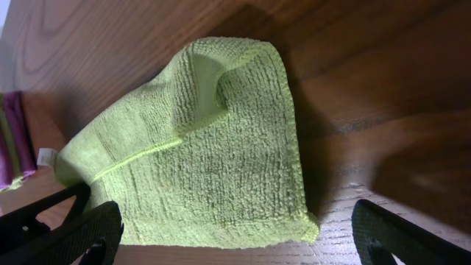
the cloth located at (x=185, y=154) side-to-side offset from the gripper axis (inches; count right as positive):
-1.2
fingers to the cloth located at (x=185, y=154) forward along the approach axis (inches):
2.2
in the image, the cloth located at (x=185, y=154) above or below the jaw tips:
above
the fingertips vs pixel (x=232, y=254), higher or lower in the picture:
higher
